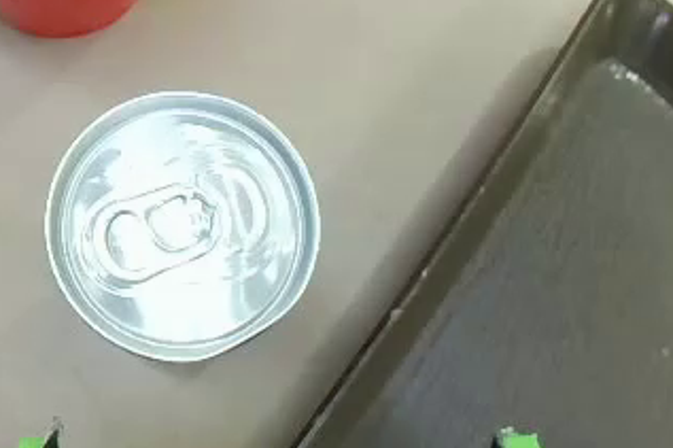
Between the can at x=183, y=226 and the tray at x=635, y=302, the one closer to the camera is the can.
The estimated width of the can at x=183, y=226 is 50 mm.
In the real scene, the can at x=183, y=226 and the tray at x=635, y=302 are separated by 202 mm, point to point.
